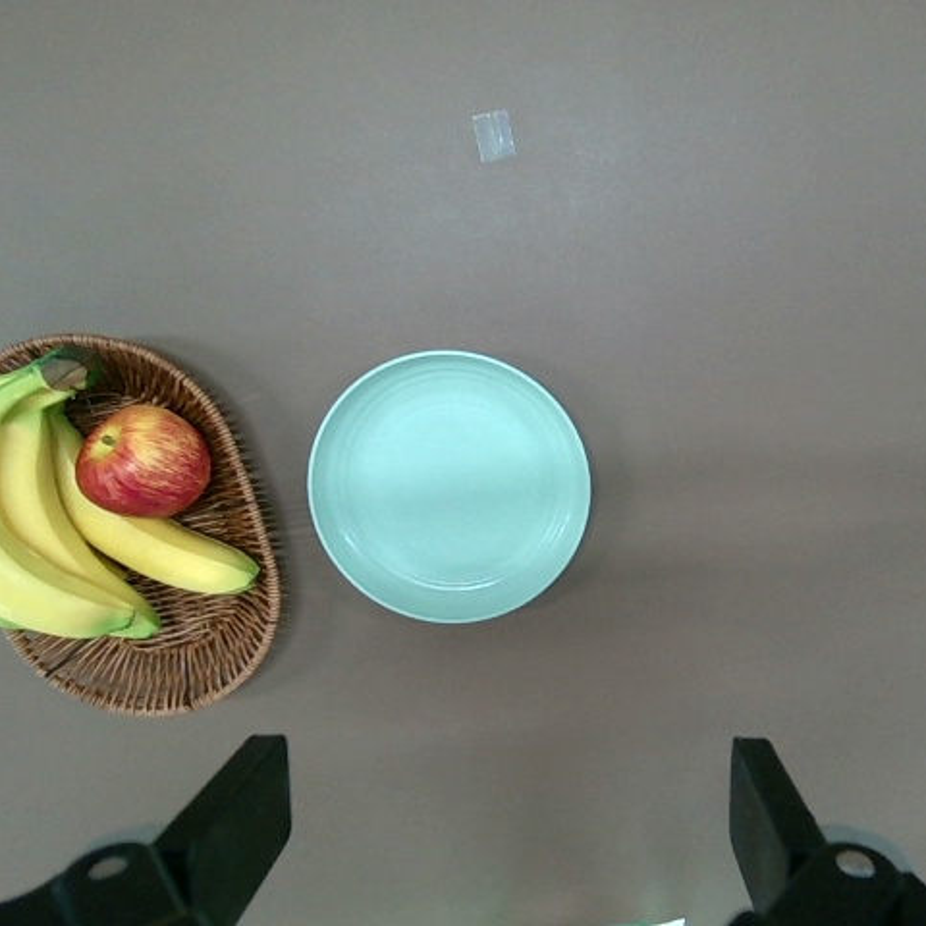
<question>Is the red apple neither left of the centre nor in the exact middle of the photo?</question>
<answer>No.</answer>
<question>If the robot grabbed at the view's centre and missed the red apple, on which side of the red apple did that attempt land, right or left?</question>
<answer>Right.</answer>
